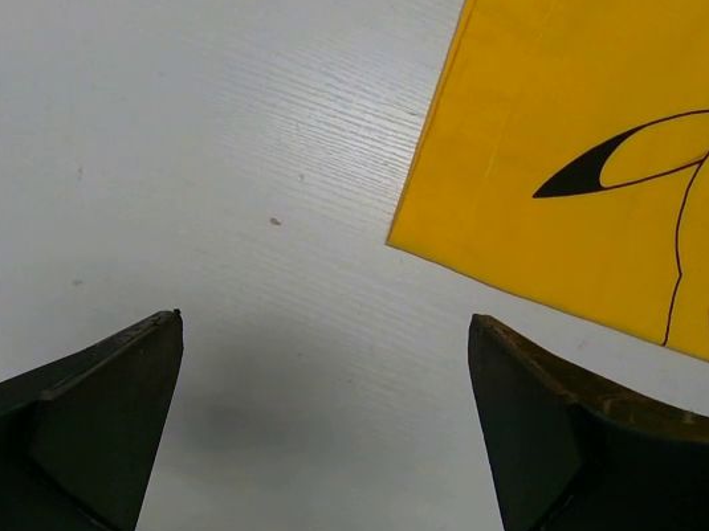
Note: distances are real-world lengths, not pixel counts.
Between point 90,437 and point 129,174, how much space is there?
230mm

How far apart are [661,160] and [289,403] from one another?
26.4 cm

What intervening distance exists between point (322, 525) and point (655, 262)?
0.843 feet

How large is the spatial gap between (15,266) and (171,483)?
15.8 cm

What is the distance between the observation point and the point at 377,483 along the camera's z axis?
31.7 cm

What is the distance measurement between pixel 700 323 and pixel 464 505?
0.182 m

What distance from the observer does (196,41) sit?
29.2cm

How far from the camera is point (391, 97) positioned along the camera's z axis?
300 millimetres

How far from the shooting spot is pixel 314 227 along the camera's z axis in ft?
0.995

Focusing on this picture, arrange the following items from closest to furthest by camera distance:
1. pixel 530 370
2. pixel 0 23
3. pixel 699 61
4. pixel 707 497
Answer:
pixel 707 497 → pixel 530 370 → pixel 0 23 → pixel 699 61

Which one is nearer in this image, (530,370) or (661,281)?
(530,370)

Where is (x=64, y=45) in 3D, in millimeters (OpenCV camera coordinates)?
(-164, -125, 288)

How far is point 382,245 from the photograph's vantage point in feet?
1.004

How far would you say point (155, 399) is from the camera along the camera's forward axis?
0.129 meters

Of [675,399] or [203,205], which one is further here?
[675,399]

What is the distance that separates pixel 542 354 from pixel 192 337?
0.238m

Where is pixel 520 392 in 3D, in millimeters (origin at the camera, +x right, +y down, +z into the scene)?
(34, 26, 106)

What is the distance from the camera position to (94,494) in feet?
0.322

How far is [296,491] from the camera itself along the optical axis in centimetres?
31.4

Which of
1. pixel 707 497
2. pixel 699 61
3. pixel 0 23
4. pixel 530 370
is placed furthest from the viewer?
pixel 699 61

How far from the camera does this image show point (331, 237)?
304mm

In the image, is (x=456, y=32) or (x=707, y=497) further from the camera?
(x=456, y=32)

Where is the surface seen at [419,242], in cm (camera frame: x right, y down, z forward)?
(3.8, -1.3, 30.6)
